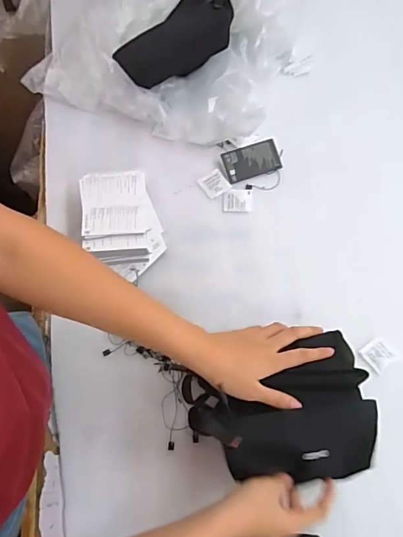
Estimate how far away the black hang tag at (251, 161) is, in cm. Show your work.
Edge pixels: (223, 169), (279, 153)
Physical span: about 8.9 cm
Span in pixels = sqrt((279 - 223)^2 + (169 - 153)^2) = 58 px
Focal length: about 450 px
Depth = focal length * physical span / span in pixels = 450 * 8.9 / 58 = 69.1 cm
